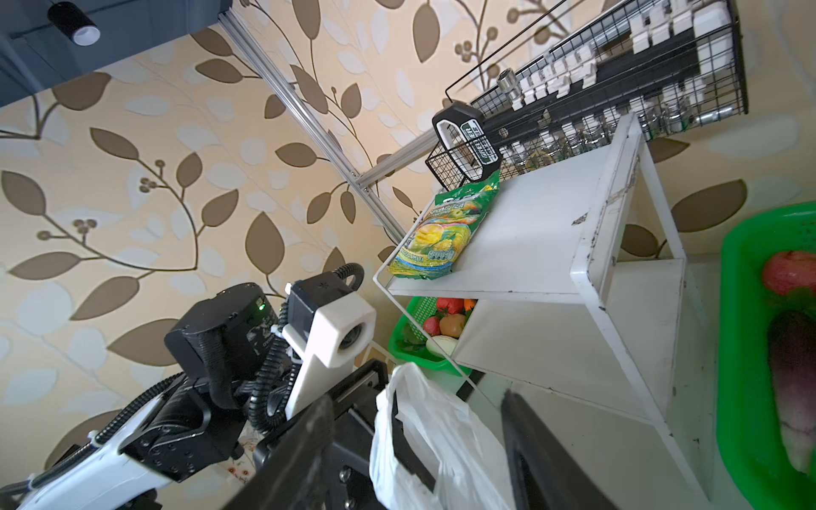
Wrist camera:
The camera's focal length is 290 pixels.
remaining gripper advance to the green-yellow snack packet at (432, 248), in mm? 257
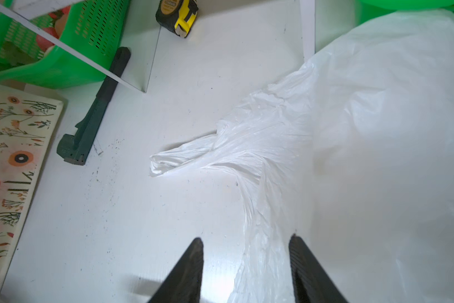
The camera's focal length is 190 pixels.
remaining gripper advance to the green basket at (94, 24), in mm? 317
